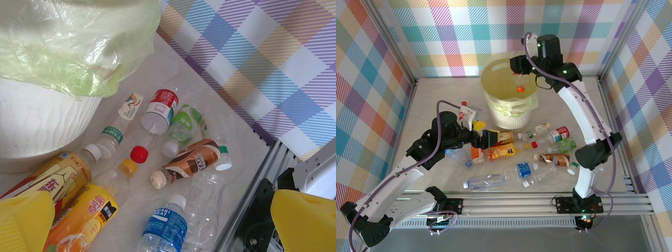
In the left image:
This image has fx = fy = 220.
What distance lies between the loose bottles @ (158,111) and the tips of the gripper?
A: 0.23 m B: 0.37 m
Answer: B: 0.37 m
